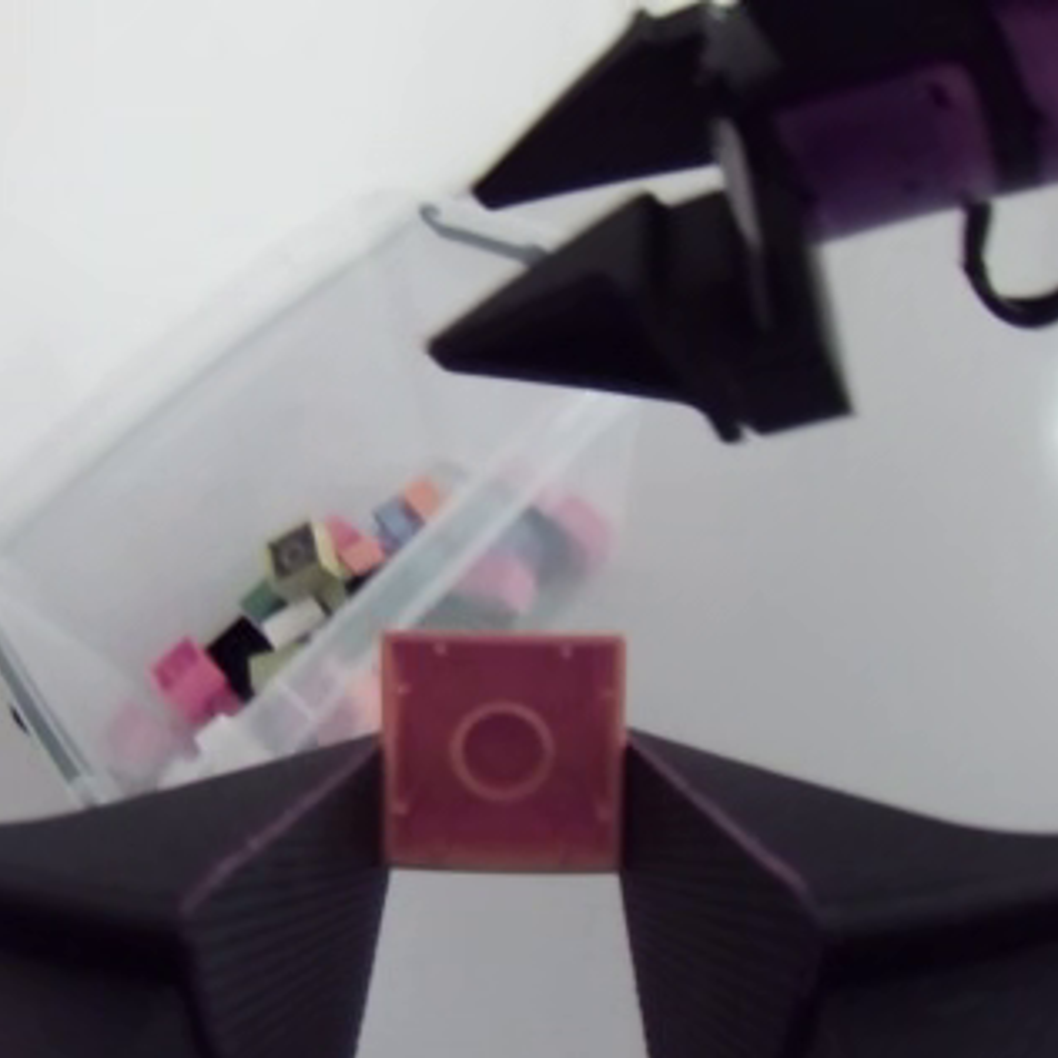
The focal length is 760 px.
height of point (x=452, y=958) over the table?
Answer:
about 0.000m
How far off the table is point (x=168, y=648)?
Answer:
about 0.044m
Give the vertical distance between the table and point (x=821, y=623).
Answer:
about 0.000m
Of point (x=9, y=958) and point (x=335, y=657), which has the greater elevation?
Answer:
point (x=9, y=958)
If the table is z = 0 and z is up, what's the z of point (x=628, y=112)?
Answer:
about 0.258m
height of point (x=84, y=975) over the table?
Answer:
about 0.309m
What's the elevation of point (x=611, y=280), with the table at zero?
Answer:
about 0.246m
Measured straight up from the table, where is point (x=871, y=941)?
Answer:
about 0.306m
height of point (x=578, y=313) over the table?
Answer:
about 0.238m
